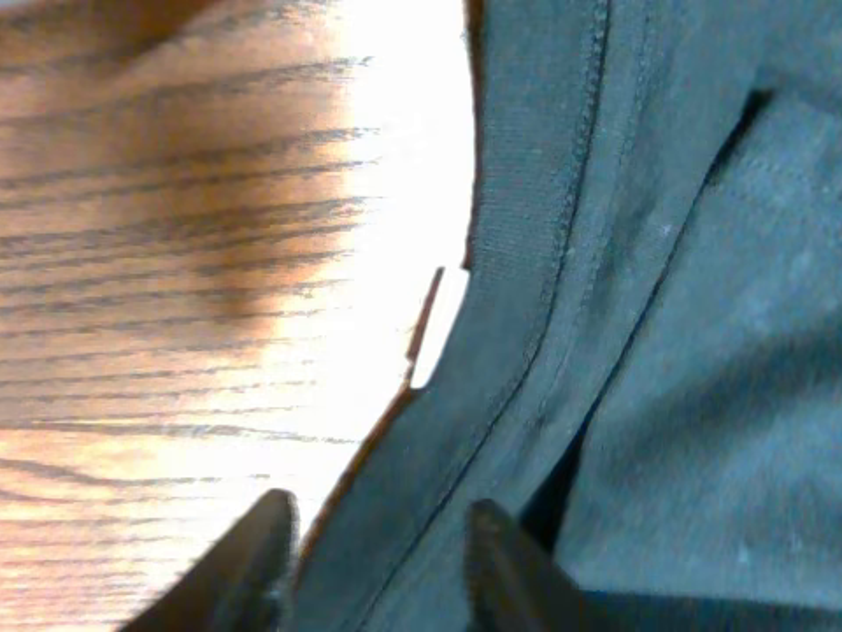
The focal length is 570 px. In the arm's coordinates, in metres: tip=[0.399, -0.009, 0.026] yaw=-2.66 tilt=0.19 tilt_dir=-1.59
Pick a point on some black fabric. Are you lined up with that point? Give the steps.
Black fabric: at (700, 323)
Spot straight below the gripper: (366, 427)
Gap right in the image ≈ 0.076 m
Gap up in the image ≈ 0.022 m
Image right, in the arm's axes = (cos(yaw), sin(yaw)) = (cos(-2.66), sin(-2.66)) = (-0.886, -0.463)
Image up, in the arm's axes = (-sin(yaw), cos(yaw)) = (0.463, -0.886)
Move = gap right × image right + gap up × image up = 0.076 × (-0.886, -0.463) + 0.022 × (0.463, -0.886) = (-0.057, -0.055) m
Target = tip + move = (0.399, -0.009) + (-0.057, -0.055) = (0.342, -0.064) m
Distance to move = √((-0.057)² + (-0.055)²) = 0.079 m
Lined up (within 0.02 m)? 0.079 ≥ 0.02, so no
